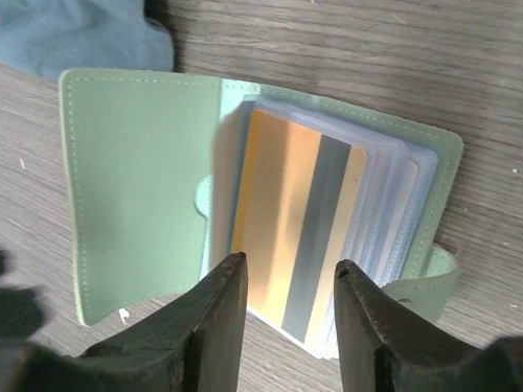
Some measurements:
The horizontal offset in the image from the tool tip to the sage-green leatherette card holder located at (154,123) is 5 centimetres to the left.
